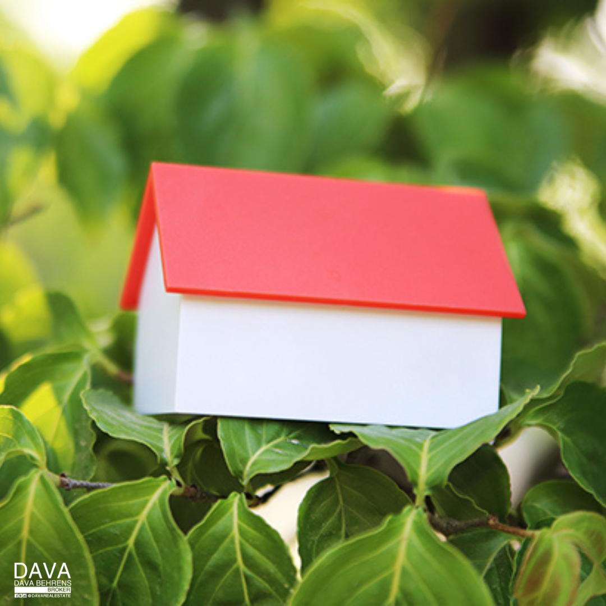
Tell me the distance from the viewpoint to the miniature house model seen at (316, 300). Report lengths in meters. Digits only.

0.285

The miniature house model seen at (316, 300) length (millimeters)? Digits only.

102

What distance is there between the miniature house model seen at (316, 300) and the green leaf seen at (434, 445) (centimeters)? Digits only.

4.8

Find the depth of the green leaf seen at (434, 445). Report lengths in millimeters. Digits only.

265

